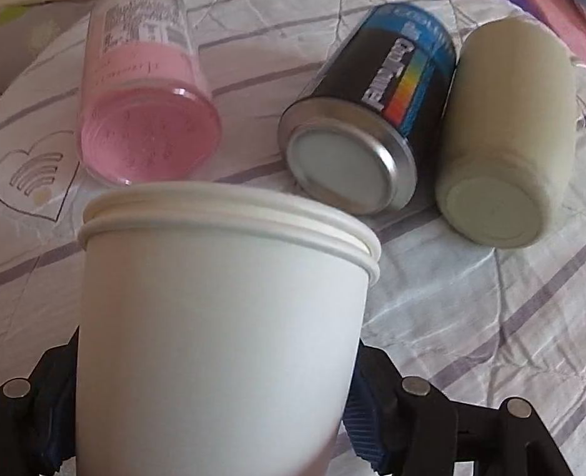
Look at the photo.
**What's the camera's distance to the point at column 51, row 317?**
14.3 centimetres.

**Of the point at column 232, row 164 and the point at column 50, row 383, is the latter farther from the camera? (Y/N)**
N.

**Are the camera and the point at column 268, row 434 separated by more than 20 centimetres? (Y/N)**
N.

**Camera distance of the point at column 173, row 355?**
6.3 centimetres.

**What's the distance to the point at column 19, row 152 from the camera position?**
18.9 centimetres.

